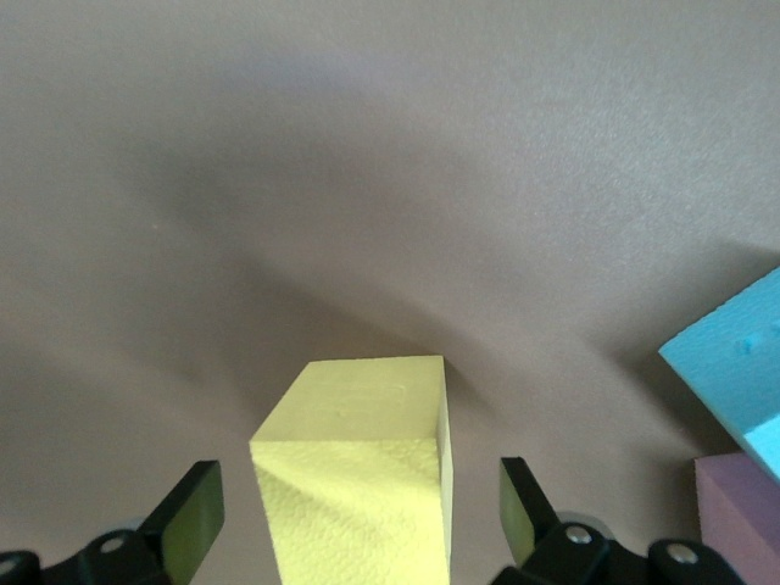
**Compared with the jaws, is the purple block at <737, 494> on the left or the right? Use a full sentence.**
The lateral correction needed for the purple block at <737, 494> is to the right.

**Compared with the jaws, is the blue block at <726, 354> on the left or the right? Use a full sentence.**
The lateral correction needed for the blue block at <726, 354> is to the right.

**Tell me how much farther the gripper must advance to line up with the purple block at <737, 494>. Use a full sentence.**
Only counting the approach direction, the purple block at <737, 494> is forward of the fingertip plane by 0.006 m.

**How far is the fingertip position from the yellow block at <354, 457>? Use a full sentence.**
The gap from the gripper tips to the yellow block at <354, 457> is around 0.034 m.

